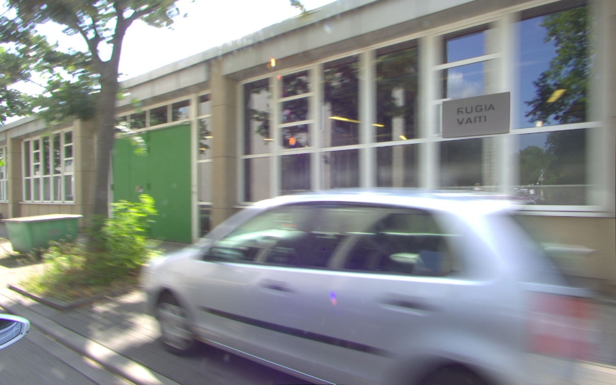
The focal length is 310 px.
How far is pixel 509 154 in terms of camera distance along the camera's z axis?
16.4ft

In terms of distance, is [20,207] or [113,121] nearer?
[113,121]

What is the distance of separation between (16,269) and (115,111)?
402 centimetres

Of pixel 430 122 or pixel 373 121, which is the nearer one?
pixel 430 122

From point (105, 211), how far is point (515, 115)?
22.6 feet

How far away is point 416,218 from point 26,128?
760 inches

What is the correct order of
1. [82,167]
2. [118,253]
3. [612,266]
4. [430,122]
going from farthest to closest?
[82,167] → [430,122] → [118,253] → [612,266]

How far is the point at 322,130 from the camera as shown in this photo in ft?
22.6

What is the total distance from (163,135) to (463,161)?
28.4ft

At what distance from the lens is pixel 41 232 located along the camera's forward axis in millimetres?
7461

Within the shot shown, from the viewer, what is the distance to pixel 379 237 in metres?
3.16

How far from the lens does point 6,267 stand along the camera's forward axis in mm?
6598

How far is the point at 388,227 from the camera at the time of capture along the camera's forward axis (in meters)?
2.70

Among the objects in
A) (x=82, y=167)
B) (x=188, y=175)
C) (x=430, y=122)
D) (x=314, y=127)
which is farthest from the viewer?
(x=82, y=167)

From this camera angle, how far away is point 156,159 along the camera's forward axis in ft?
33.2

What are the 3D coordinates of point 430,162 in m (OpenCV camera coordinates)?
(2.19, -0.62, 5.65)

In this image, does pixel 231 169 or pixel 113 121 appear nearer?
pixel 113 121

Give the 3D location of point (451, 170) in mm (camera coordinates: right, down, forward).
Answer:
(2483, -467, 5482)

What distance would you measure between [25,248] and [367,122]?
27.5 ft

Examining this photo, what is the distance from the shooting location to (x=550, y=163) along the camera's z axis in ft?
15.6

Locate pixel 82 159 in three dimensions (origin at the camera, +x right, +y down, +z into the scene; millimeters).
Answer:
(-8574, -1406, 11940)

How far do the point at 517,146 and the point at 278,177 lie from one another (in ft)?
15.6

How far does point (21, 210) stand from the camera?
16.3 metres
